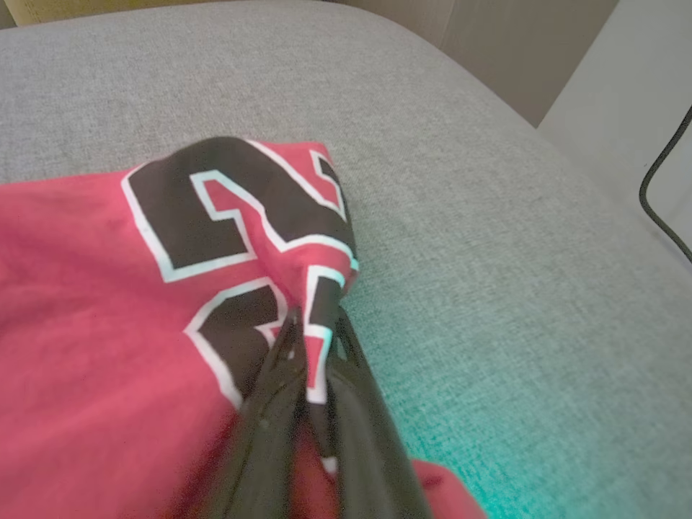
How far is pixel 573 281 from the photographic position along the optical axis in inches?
4.95

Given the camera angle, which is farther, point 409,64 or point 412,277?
point 409,64

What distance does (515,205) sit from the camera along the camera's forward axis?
0.477ft

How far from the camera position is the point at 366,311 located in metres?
0.108

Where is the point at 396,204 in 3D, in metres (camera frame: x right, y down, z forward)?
(0.018, -0.020, 0.137)

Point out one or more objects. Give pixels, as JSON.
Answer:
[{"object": "black cable", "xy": [644, 186]}]

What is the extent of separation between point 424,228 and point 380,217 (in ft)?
0.052

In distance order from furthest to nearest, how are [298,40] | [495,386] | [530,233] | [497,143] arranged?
[298,40] > [497,143] > [530,233] > [495,386]

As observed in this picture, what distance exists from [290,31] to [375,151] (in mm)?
117

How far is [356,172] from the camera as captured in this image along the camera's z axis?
14.5 centimetres

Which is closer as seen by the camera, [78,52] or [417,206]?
[417,206]

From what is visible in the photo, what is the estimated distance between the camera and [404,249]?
124mm

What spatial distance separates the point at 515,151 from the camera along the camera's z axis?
0.169 m

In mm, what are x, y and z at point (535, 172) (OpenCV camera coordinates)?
(80, -36, 160)

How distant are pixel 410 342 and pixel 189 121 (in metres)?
0.127

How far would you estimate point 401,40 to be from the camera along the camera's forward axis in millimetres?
235

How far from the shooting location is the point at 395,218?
13.2 centimetres
